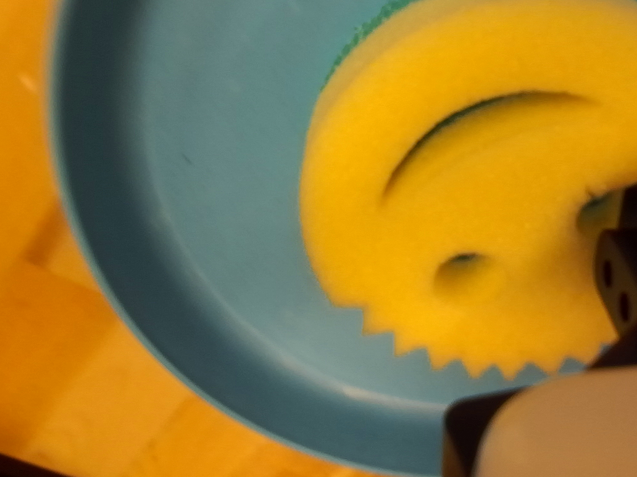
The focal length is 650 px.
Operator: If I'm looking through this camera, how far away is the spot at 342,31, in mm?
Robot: ~163 millimetres
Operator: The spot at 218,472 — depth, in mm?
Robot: ~270 millimetres
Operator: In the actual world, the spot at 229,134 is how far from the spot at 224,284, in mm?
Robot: ~51 millimetres
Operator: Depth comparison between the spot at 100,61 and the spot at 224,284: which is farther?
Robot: the spot at 224,284
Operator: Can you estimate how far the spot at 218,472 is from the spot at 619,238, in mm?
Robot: ~195 millimetres
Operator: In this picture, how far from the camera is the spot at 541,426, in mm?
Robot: ~71 millimetres
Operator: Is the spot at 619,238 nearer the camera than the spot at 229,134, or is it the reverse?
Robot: the spot at 619,238
